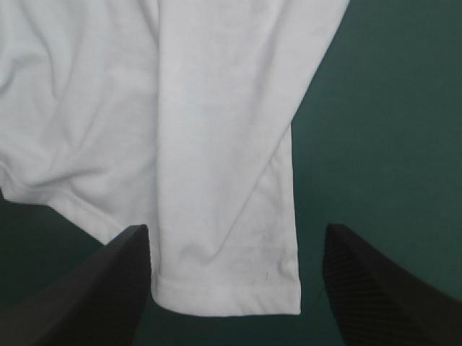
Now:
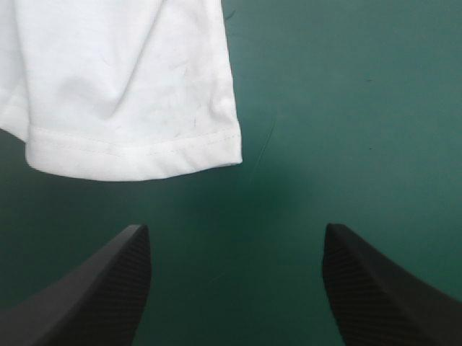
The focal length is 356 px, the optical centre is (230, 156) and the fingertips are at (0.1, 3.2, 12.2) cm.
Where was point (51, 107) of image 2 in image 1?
[174, 264]
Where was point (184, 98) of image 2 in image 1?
[260, 256]
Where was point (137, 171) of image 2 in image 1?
[223, 309]
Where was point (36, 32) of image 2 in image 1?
[169, 213]
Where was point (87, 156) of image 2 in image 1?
[192, 297]
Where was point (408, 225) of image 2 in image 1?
out of view
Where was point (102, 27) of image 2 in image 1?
[210, 205]
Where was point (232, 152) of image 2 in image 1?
[293, 304]
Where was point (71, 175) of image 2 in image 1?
[182, 312]
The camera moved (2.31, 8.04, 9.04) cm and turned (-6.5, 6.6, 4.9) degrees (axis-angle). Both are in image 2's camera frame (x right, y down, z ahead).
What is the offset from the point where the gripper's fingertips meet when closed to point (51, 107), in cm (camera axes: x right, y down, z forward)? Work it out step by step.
In image 1: (174, 264)
Lens distortion: small
Corrected for the turn = (174, 264) rotated by (6.5, -6.6, -4.9) degrees = (141, 229)
Disparity in y = 229 - 107 = 122 px
Pixels from centre = 229 - 156 = 73 px
Depth = (focal length * move down - pixels from centre * move ahead) / disparity = (356 * 8.04 - 73 * 9.04) / 122 = (2862.24 - 659.92) / 122 = 2202.32 / 122 = 18.1 cm
Right of the camera ~ -8.9 cm
Down from the camera ~ -2.5 cm
Offset = (right, down, depth) - fingertips = (-8.9, -2.5, 18.1) - (0.1, 3.2, 12.2) = (-9.0, -5.7, 5.9) cm
Between the fingers? no
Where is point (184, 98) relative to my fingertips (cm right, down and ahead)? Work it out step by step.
In image 1: (260, 256)
Lens distortion: small
Corrected for the turn = (260, 256) rotated by (6.5, -6.6, -4.9) degrees = (225, 212)
Disparity in y = 212 - 98 = 114 px
Pixels from centre = 212 - 156 = 56 px
Depth = (focal length * move down - pixels from centre * move ahead) / disparity = (356 * 8.04 - 56 * 9.04) / 114 = (2862.24 - 506.24) / 114 = 2356 / 114 = 20.7 cm
Right of the camera = (x - centre x) * depth / focal length = (184 - 230) * 20.7 / 356 = -2.7 cm
Down from the camera = (y - centre y) * depth / focal length = (98 - 156) * 20.7 / 356 = -3.4 cm
Offset = (right, down, depth) - fingertips = (-2.7, -3.4, 20.7) - (0.1, 3.2, 12.2) = (-2.8, -6.6, 8.5) cm
Between the fingers? no
